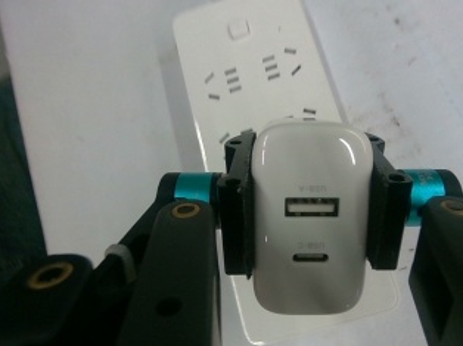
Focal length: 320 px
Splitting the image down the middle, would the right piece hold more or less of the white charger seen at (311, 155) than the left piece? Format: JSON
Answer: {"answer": "more"}
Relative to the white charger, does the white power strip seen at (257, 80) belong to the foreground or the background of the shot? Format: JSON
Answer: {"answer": "the background"}
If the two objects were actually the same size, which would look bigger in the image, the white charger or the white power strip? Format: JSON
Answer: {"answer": "the white charger"}
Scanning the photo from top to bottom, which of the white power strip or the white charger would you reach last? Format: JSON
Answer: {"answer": "the white charger"}
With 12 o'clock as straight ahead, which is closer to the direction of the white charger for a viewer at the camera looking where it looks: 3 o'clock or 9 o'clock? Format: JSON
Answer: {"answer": "3 o'clock"}
